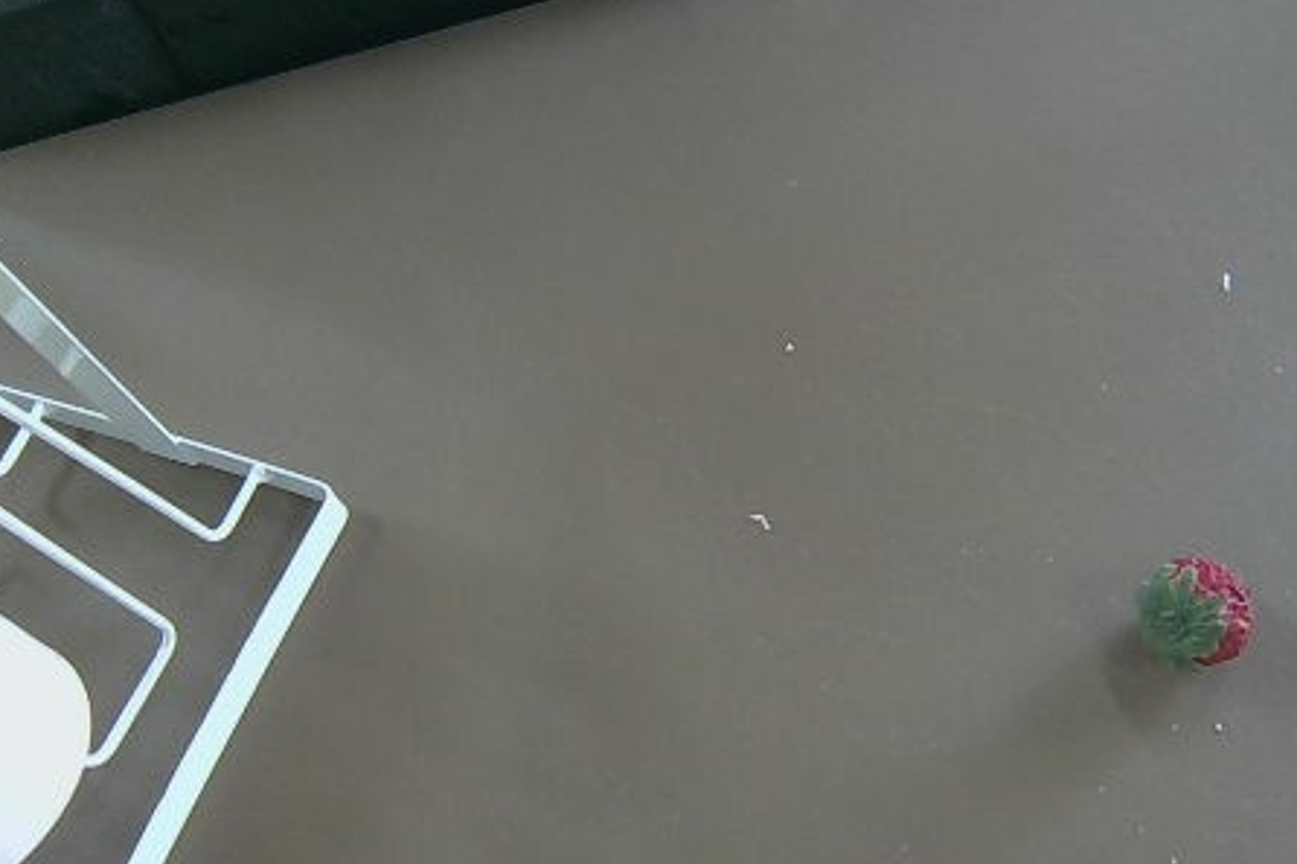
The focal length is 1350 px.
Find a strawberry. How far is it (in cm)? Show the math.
Pixel: (1196, 603)
Edge pixels: (1141, 617), (1251, 604)
Apparent size = sqrt((1251 - 1141)**2 + (617 - 604)**2) = 111 px
True size ~ 3.0 cm
Depth = focal length * true size / apparent size = 1350 * 3.0 / 111 = 36.5 cm
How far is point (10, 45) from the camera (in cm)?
45.5
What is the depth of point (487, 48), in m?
0.498
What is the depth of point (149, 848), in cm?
37.2
